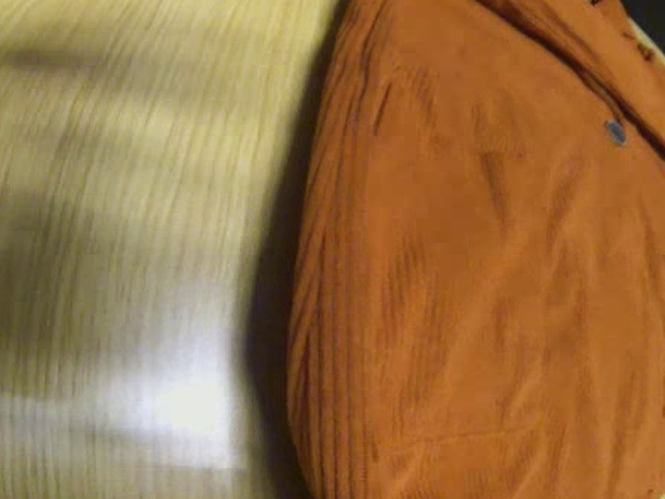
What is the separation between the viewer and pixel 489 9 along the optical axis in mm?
241

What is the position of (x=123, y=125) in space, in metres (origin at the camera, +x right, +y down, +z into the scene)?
(-0.061, -0.045, 0.128)

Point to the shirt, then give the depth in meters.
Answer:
[488,279], 0.174 meters

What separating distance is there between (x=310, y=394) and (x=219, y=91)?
112 mm

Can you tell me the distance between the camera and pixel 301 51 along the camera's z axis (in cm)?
16.7

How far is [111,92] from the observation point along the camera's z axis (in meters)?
0.128

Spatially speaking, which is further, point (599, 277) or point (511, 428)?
point (599, 277)

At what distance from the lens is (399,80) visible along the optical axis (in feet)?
0.588

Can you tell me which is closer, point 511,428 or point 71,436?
point 71,436

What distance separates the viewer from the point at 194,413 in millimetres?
117

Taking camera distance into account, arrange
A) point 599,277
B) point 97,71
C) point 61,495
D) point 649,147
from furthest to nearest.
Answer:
point 649,147, point 599,277, point 97,71, point 61,495

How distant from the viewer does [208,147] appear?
5.49 inches

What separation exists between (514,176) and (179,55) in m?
0.149

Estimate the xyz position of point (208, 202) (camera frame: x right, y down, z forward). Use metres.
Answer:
(-0.036, -0.017, 0.135)

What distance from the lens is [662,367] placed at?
0.260 m

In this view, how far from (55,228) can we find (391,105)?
0.125 metres

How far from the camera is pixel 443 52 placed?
20.2 cm

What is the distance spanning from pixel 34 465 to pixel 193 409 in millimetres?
48
